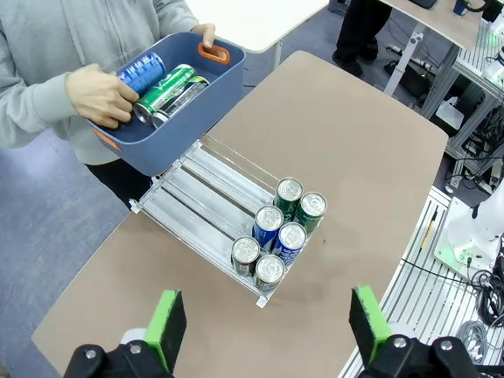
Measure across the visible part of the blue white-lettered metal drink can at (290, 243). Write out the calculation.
Actual size ≈ 5.0 cm
Endpoints: (277, 235), (301, 250)
Apparent size = sqrt((301 - 277)^2 + (250 - 235)^2) = 28 px
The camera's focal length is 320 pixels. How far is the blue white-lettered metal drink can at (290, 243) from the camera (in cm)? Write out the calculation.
Distance from the camera = focal length * actual size / apparent size = 320 * 5.0 / 28 = 57.1 cm
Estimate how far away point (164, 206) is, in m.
0.712
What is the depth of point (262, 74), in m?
2.229
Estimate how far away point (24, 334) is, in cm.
122.5
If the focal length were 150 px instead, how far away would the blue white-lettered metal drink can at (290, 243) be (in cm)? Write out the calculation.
Distance from the camera = focal length * actual size / apparent size = 150 * 5.0 / 28 = 26.8 cm
